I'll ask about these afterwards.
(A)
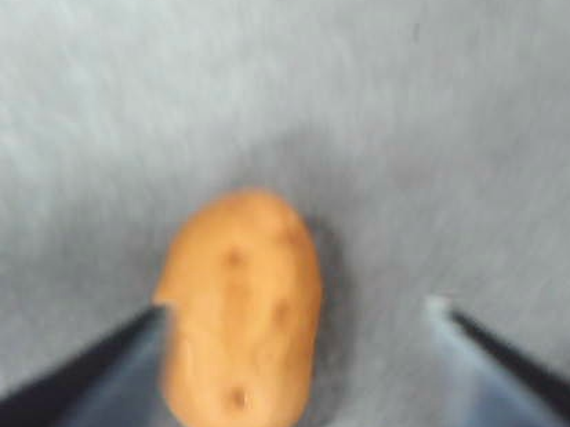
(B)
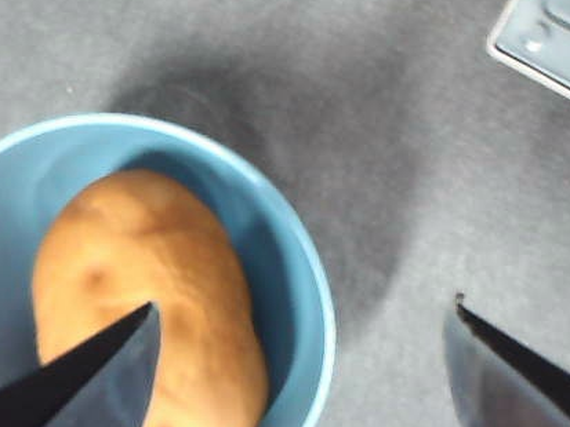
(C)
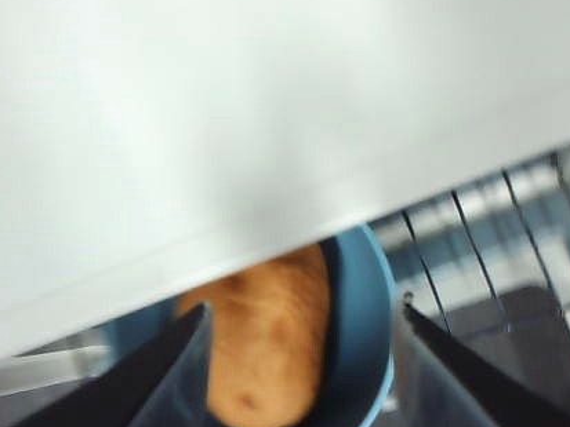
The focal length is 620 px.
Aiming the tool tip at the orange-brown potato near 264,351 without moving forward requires 2 cm left and 7 cm down.
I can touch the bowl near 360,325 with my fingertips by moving 2 cm right, 7 cm down and 11 cm forward.
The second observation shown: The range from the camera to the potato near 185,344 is 16 cm.
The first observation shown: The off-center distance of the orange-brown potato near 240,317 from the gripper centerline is 2 cm left.
